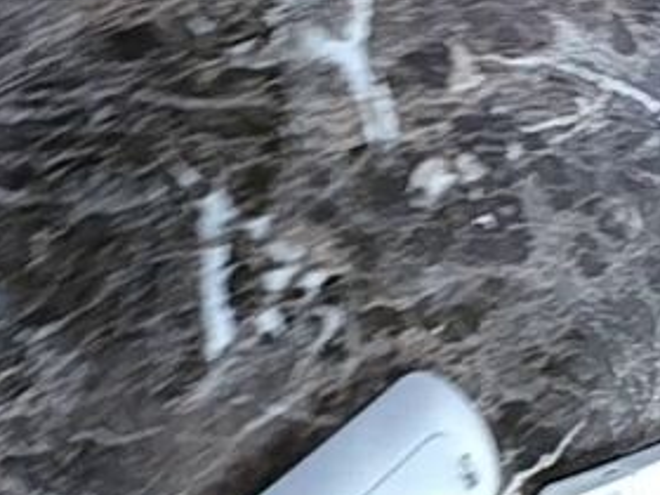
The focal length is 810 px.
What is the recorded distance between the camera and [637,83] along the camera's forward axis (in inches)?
11.06

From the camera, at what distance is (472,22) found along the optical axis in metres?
0.24

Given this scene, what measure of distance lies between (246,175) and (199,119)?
0.70 inches

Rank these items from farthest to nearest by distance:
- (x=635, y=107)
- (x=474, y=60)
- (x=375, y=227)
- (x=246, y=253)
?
(x=635, y=107), (x=474, y=60), (x=375, y=227), (x=246, y=253)

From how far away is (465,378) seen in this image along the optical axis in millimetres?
228

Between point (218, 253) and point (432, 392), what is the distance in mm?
65

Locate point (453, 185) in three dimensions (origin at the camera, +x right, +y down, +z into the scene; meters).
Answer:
(0.035, -0.017, 0.229)

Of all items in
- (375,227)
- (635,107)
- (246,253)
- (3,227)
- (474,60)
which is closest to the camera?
(3,227)

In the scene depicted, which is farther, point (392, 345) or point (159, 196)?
point (392, 345)

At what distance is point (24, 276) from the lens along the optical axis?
0.540ft

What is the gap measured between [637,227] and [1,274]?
0.695 feet

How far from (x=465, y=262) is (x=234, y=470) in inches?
3.47

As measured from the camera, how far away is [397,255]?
0.711ft

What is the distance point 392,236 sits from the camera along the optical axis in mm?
216

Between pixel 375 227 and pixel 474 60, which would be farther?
pixel 474 60

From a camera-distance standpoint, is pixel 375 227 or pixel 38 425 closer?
pixel 38 425

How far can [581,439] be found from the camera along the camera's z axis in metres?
0.25

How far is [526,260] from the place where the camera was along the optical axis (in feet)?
0.80

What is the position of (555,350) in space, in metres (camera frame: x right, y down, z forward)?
(0.071, 0.033, 0.248)

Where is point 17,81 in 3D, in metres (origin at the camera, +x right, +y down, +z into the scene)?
(-0.068, -0.036, 0.165)

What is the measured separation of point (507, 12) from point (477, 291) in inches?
3.50

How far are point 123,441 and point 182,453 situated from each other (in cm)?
1.5

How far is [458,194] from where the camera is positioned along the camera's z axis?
23.0 cm
